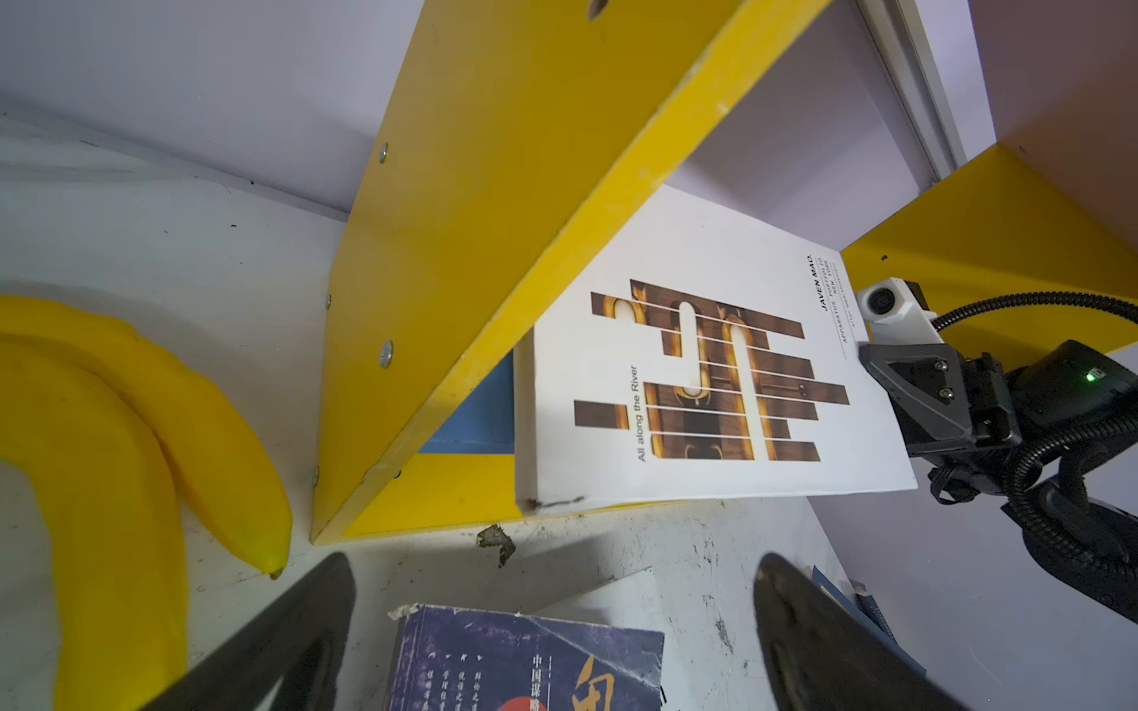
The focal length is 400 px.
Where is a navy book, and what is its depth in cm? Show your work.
Location: (476, 660)
Endpoints: (394, 657), (661, 657)
Size in pixels = 661 - 394 = 267 px
True size: about 14.8 cm
Distance from the camera = focal length * true size / size in pixels = 400 * 14.8 / 267 = 22.2 cm
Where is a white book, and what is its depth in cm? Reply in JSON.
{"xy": [642, 420], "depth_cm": 16.2}
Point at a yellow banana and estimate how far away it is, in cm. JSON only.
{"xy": [227, 477], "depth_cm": 17.8}
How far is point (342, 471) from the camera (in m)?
0.197
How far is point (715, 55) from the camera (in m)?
0.060
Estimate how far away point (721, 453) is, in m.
0.178
